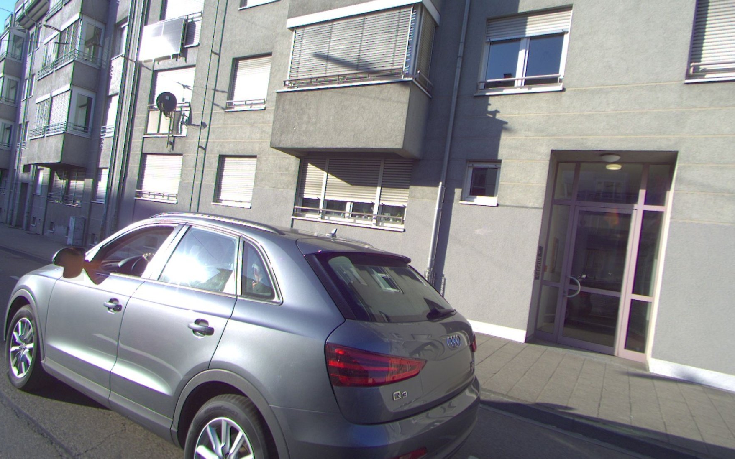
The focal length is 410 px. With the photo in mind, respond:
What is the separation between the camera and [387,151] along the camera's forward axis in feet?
27.3

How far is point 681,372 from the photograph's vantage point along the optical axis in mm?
5912

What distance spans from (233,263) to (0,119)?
33.5m

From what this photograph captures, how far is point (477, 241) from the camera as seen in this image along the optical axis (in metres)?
7.77

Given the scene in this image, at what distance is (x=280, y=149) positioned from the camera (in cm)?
985

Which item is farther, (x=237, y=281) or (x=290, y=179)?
(x=290, y=179)

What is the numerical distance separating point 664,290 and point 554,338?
2056mm

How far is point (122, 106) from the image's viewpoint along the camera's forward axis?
15.2 meters

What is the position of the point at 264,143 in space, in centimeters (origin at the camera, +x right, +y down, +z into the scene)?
(-270, -217, 1111)

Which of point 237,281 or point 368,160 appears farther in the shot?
point 368,160

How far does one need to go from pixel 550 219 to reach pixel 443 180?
7.18ft

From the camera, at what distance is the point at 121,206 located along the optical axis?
47.8 feet

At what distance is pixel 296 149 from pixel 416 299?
732 centimetres

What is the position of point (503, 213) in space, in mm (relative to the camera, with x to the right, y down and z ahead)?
(2518, -276, 7588)

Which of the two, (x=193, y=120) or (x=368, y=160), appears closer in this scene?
(x=368, y=160)

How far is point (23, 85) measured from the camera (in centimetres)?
2686

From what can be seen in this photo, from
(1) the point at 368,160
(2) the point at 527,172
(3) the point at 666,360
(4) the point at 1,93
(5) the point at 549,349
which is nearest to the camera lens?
(3) the point at 666,360

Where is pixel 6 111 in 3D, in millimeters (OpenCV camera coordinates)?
(-22659, -7118, 27126)

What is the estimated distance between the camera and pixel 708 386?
5.67m

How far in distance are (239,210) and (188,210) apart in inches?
87.3

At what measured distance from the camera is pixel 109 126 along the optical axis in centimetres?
1605

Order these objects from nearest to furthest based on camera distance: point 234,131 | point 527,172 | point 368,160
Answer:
point 527,172
point 368,160
point 234,131

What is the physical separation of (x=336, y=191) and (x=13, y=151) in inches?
1088
